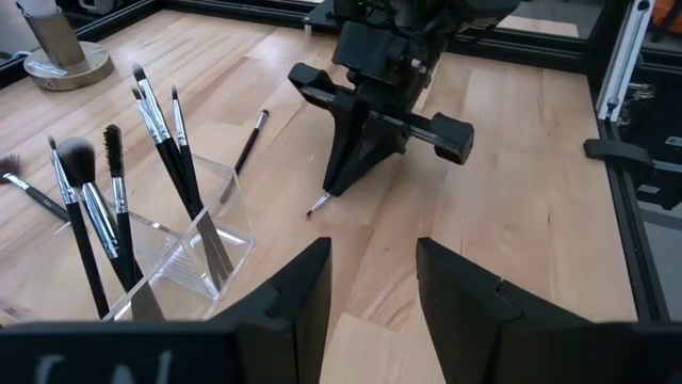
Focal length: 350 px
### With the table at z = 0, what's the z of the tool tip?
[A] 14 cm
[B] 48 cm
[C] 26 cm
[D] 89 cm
A

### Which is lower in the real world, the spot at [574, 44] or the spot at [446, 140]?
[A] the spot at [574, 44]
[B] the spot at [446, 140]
A

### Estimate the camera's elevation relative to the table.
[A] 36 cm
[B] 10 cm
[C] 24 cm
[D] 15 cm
C

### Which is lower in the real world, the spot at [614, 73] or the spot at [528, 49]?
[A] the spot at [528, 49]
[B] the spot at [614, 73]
A

